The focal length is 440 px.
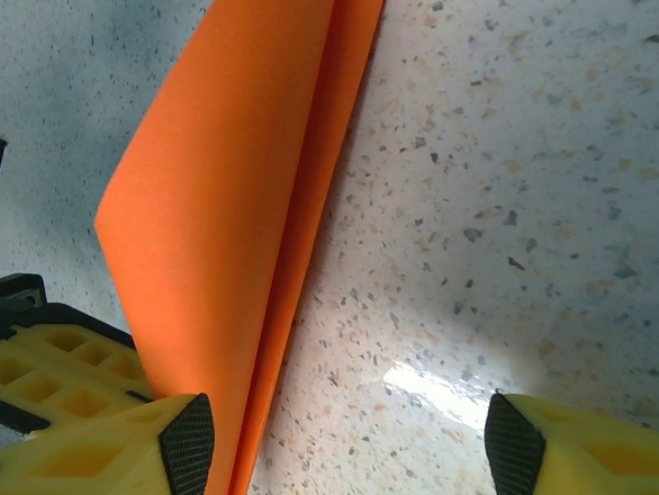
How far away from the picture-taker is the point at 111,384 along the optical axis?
12.8 centimetres

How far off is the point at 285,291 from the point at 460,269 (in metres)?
0.06

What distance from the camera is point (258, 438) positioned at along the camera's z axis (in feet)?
0.49

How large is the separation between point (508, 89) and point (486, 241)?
3.4 centimetres

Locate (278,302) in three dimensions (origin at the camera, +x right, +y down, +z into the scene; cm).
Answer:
(-1.6, 1.7, 13.8)

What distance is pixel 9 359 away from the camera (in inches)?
4.87

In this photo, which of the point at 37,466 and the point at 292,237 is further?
the point at 292,237

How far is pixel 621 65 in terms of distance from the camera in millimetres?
80

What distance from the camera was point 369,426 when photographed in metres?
0.13

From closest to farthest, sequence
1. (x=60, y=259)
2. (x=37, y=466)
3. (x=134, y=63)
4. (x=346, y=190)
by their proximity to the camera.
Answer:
(x=37, y=466)
(x=346, y=190)
(x=134, y=63)
(x=60, y=259)

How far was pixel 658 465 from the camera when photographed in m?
0.06

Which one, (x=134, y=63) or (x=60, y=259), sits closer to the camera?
(x=134, y=63)

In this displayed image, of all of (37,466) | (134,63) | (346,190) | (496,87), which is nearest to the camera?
(37,466)

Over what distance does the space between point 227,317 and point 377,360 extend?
0.04m

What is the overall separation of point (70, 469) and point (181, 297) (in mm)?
47

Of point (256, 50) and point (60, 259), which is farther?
point (60, 259)

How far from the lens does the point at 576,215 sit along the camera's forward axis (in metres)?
0.09

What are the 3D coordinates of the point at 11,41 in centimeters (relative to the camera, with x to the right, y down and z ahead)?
(-23.7, -15.4, 33.5)

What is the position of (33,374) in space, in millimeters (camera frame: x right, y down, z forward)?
(-81, 35, 122)

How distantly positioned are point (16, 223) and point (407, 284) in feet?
1.25

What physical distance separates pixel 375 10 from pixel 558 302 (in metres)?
0.09

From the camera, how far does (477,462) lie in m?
0.11

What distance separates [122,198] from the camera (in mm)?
104
